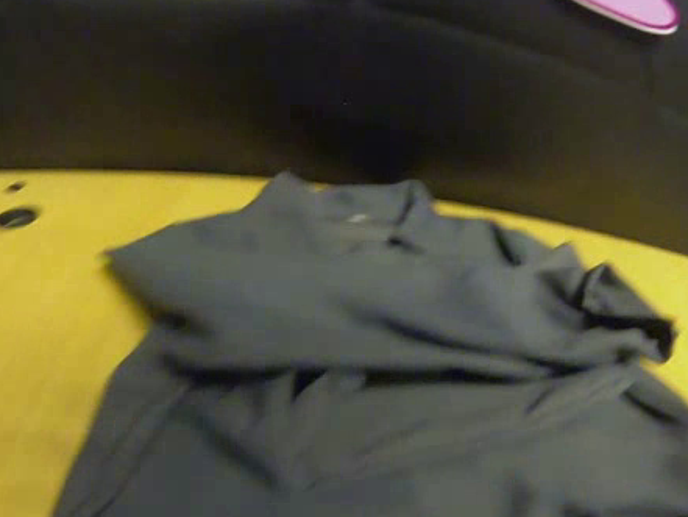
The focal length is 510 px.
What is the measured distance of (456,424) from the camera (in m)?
0.26

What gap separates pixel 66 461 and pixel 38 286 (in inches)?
7.57

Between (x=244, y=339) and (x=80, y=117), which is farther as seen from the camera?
(x=80, y=117)

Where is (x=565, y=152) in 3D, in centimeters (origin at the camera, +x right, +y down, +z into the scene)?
(25.7, -14.7, 52.8)

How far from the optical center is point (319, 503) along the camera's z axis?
20.9 cm

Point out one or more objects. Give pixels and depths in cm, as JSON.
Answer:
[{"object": "shirt", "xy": [379, 467], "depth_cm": 23.0}]

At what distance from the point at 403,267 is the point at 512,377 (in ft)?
0.49

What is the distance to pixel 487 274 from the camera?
0.39 meters

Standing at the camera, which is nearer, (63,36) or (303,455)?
(303,455)

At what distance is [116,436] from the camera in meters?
0.21

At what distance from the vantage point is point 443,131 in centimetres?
52.2

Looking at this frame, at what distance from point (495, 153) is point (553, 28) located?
18.4cm

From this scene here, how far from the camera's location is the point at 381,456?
235mm

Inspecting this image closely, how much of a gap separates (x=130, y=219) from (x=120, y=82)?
169 millimetres

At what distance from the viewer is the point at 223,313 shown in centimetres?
28.7

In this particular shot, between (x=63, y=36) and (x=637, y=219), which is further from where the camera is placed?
(x=637, y=219)

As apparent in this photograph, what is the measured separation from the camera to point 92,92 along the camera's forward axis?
46.0 centimetres

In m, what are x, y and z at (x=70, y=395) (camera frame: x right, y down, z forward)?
(-0.157, 0.087, 0.247)
